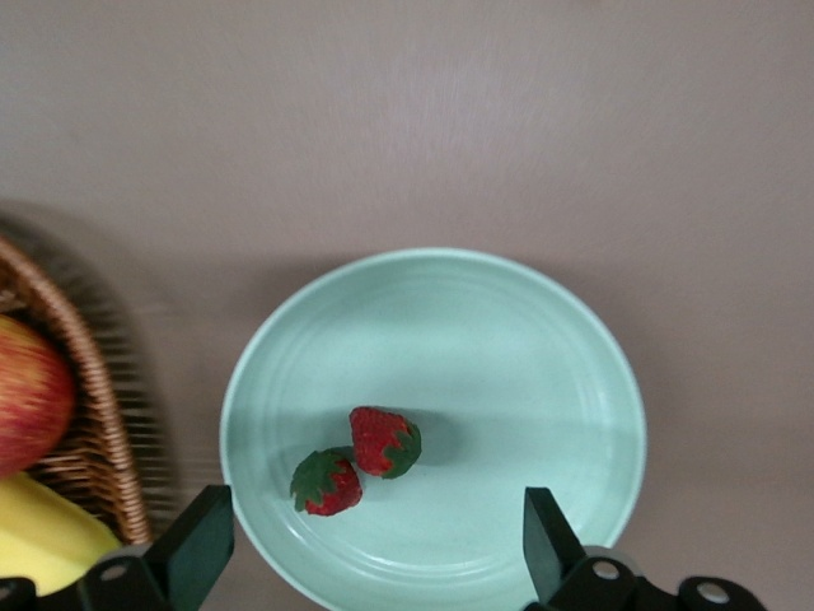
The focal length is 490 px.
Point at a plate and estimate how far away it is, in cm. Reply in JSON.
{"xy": [584, 344], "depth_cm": 22.7}
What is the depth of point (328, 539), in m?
0.261
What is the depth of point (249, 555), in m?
0.274
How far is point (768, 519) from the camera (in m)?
0.261
